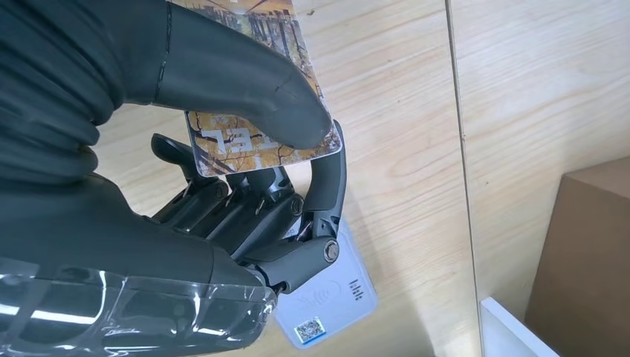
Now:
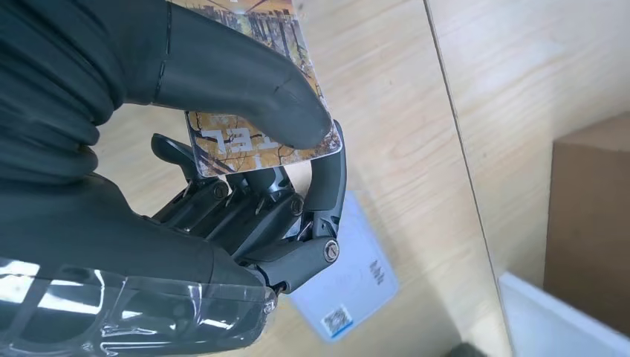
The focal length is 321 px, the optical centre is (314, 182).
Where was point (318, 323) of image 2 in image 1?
[291, 332]
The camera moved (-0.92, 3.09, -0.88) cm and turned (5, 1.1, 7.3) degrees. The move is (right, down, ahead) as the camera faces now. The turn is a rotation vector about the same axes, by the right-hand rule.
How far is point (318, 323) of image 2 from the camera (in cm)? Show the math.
Same point in image 1: (291, 332)
Lens distortion: small
With the camera's turn undone = (291, 332) rotated by (-5, -1.1, -7.3) degrees = (306, 370)
Parallax in y = 370 − 323 = 47 px
Pixels from centre = 370 − 182 = 188 px
Depth = (focal length × move down − pixels from centre × move ahead) ÷ parallax = (321 × 3.09 − 188 × (-0.88)) ÷ 47 = (991.89 − (-165.44)) ÷ 47 = 1157.33 ÷ 47 = 24.6 cm
